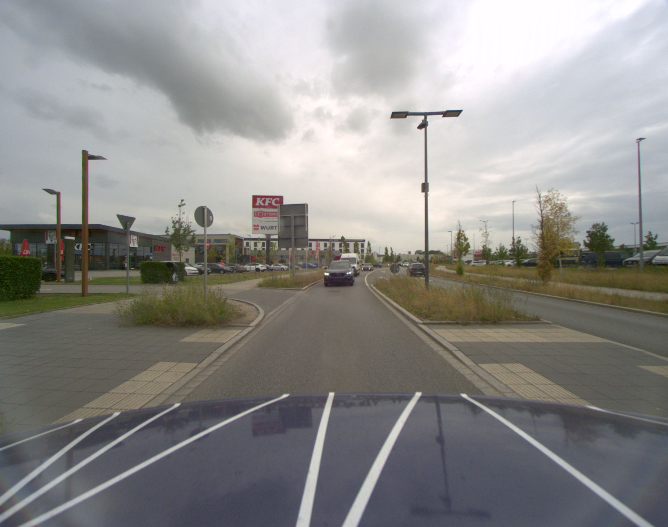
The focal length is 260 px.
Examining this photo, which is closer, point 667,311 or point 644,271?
point 667,311

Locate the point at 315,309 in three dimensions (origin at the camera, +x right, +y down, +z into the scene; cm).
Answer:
(-65, 165, 914)

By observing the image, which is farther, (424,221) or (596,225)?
(596,225)

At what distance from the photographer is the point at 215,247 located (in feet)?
233

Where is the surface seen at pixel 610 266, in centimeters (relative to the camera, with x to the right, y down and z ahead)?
(2556, 27, 2399)

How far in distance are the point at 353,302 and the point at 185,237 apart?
590 inches

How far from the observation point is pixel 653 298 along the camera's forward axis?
11046 mm

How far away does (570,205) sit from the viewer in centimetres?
2040

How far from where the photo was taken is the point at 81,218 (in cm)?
1017

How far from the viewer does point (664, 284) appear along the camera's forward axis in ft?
43.9

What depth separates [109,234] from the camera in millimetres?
37354

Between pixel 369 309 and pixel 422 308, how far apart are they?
1.76 meters

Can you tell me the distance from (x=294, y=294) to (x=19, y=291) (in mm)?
9879

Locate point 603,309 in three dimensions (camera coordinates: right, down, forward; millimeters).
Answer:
(9159, 1577, 8790)

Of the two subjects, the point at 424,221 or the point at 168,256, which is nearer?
the point at 424,221

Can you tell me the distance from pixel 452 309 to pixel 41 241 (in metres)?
55.3

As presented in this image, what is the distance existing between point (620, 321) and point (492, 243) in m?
28.8

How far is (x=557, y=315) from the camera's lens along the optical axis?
25.5 feet

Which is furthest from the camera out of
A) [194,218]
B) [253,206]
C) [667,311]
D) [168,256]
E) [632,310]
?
[253,206]

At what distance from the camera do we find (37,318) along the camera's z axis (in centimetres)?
669

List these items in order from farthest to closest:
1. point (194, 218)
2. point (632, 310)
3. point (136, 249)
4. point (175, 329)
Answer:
1. point (136, 249)
2. point (632, 310)
3. point (194, 218)
4. point (175, 329)

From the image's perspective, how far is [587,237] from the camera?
24.3 m

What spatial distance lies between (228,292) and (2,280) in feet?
24.5
